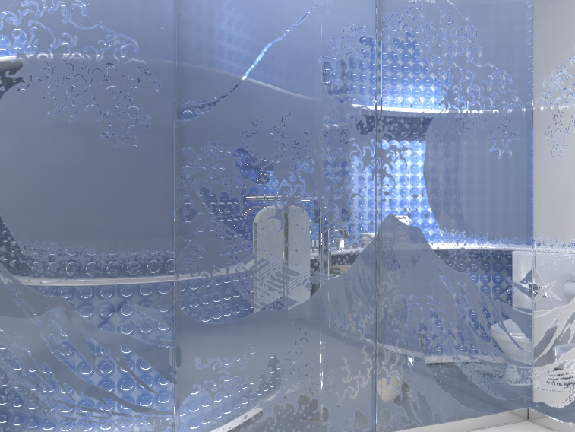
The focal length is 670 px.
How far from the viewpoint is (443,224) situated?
367 centimetres

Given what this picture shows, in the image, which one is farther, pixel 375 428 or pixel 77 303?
pixel 375 428

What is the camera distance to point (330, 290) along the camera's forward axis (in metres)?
3.44

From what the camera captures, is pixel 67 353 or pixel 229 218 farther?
pixel 229 218

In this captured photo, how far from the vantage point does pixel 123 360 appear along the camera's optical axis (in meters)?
3.08

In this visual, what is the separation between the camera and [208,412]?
3213mm

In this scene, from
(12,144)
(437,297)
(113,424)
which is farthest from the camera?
(437,297)

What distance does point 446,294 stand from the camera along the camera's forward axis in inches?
145

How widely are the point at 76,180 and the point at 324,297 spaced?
4.34 feet

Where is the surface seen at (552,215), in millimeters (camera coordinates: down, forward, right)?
(-2, 3725, 1491)

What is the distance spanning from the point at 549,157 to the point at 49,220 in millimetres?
2644

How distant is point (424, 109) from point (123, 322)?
189 cm

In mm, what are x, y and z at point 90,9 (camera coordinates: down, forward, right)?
(-906, 2977, -866)

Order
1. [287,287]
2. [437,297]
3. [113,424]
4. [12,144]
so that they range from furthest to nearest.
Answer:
[437,297] → [287,287] → [113,424] → [12,144]

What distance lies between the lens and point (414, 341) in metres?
3.62

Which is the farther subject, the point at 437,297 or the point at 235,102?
the point at 437,297

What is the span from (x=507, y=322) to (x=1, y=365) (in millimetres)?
2644

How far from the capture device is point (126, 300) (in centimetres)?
308

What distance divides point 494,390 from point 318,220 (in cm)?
149

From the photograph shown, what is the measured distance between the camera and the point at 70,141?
296cm

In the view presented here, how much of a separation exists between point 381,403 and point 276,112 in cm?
161

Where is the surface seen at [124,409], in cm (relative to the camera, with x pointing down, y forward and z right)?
(86, 309, -73)

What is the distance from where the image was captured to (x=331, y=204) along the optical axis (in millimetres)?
3431
